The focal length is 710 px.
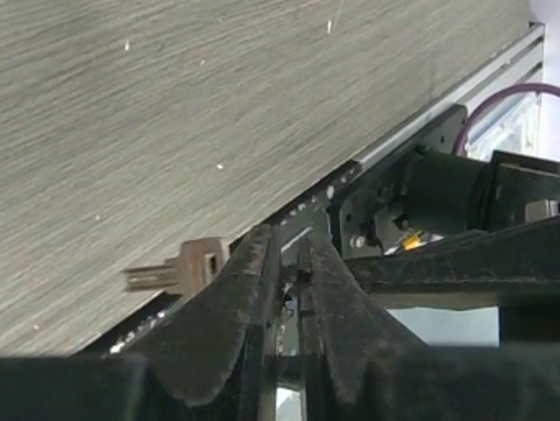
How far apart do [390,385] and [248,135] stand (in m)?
0.365

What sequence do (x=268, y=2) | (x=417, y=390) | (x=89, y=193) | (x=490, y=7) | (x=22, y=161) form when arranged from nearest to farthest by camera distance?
(x=417, y=390), (x=22, y=161), (x=89, y=193), (x=268, y=2), (x=490, y=7)

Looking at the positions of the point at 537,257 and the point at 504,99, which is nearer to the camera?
the point at 537,257

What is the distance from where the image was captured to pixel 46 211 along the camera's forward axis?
301 mm

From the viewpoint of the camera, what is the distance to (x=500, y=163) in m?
0.478

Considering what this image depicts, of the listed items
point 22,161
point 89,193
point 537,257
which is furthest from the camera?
point 89,193

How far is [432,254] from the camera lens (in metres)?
0.166

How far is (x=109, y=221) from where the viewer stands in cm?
33.0

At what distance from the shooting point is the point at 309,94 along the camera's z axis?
433 mm

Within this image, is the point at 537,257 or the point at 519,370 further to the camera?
the point at 537,257

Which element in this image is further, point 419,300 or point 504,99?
point 504,99

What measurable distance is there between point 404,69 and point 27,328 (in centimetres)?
33.2

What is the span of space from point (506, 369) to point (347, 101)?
1.455 ft

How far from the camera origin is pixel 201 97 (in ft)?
1.175

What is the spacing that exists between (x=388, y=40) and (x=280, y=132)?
0.130 metres

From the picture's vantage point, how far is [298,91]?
422 millimetres

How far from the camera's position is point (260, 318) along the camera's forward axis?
94 mm

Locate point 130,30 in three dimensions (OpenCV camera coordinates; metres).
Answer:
(-0.066, -0.080, 0.311)

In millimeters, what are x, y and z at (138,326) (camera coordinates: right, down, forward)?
(-71, 58, 366)

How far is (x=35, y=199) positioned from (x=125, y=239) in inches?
2.21

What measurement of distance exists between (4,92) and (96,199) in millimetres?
68

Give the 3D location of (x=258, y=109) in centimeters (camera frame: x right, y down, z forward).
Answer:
(-1.2, -5.7, 39.6)

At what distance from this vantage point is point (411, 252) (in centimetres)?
16.9
